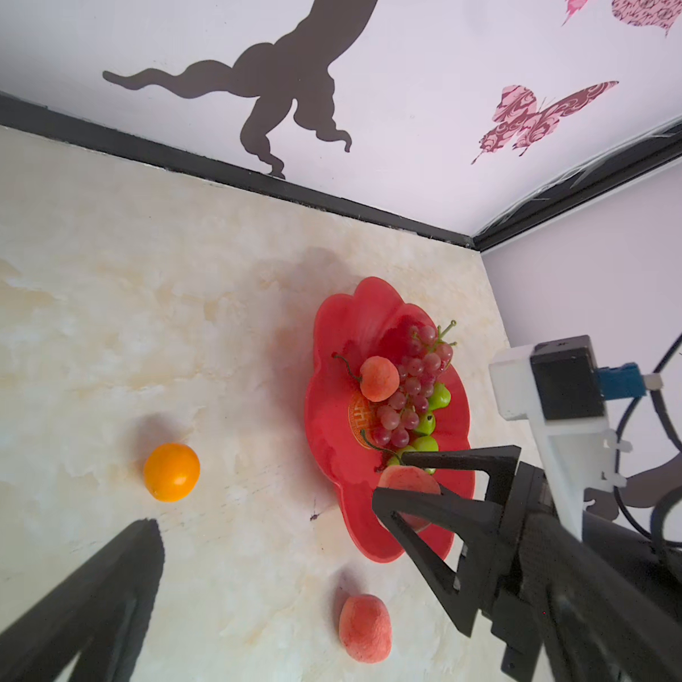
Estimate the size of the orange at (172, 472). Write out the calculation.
Physical size ~ 3.2 cm
Edges: (144, 472), (199, 472)
Apparent size = 199 - 144 = 55 px
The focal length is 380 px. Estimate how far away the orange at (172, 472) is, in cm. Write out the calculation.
Depth = focal length * physical size / apparent size = 380 * 3.2 / 55 = 22.1 cm
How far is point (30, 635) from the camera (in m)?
0.061
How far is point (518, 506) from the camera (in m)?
0.197
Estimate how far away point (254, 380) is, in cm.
32.1
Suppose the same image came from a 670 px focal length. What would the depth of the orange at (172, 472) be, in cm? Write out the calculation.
Depth = focal length * physical size / apparent size = 670 * 3.2 / 55 = 39.0 cm
